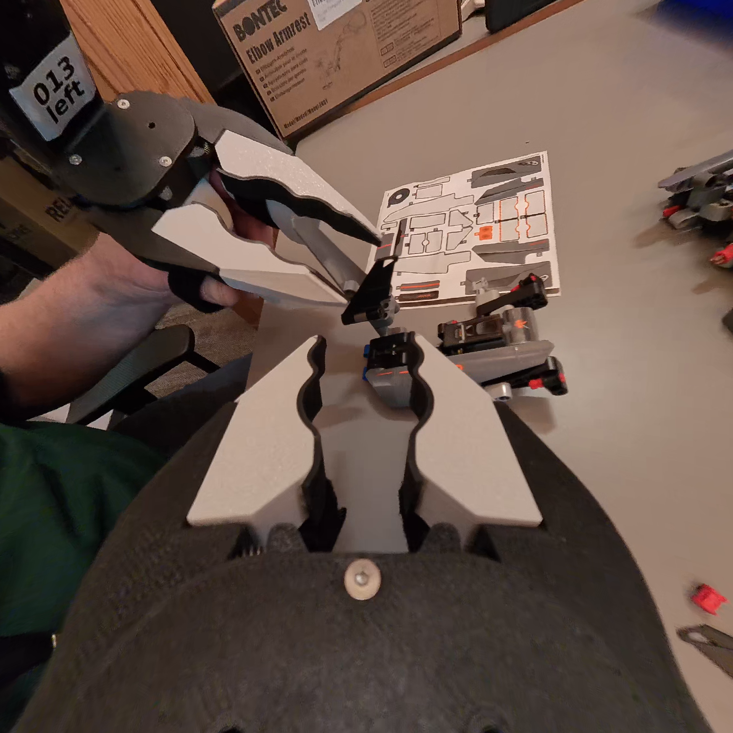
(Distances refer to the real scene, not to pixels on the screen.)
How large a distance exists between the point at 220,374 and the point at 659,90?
0.52 meters

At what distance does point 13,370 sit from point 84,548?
19.5 cm

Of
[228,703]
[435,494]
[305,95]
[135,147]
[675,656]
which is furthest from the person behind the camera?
[305,95]

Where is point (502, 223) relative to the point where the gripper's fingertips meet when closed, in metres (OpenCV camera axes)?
(0.109, -0.100, 0.096)

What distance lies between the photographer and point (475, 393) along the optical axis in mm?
97

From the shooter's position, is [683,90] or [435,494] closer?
[435,494]

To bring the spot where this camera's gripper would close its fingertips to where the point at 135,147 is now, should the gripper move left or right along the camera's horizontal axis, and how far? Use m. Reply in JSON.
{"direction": "left", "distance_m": 0.119}

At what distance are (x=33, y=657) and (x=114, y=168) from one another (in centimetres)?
24.8

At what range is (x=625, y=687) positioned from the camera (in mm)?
39

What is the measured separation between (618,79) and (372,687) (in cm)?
44.4

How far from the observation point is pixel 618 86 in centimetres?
27.2

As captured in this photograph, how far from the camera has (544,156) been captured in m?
0.27

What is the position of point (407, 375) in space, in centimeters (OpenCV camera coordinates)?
(2.4, 0.5, 17.8)

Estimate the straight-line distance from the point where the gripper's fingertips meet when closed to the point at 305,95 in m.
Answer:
0.47

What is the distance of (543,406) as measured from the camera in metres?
0.17

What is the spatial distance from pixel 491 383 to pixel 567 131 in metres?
0.26

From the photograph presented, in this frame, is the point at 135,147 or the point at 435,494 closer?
the point at 435,494

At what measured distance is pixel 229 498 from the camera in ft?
0.21

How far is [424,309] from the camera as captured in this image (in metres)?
0.24

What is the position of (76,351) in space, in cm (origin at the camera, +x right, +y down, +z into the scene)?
(-26.6, -1.4, 28.2)

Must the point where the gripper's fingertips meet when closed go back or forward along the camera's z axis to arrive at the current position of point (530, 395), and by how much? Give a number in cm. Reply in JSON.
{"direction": "forward", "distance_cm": 2.7}

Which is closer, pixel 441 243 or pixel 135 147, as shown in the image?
pixel 135 147

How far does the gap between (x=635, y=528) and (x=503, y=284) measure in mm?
157

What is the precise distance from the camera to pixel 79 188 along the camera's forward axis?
0.15 m

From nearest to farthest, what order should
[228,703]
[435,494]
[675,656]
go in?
[228,703] → [435,494] → [675,656]

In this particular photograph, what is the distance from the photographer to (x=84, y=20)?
32.6 cm

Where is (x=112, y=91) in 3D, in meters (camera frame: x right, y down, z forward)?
(-0.299, -0.324, 0.362)
